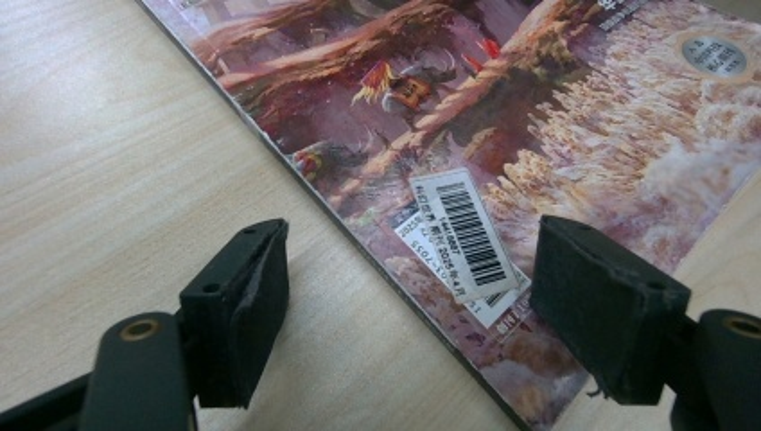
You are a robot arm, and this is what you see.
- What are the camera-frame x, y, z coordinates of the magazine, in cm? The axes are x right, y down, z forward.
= (2.7, -3.3, 13.1)
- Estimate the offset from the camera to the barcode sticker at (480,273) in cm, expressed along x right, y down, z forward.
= (2.7, 1.6, 10.5)
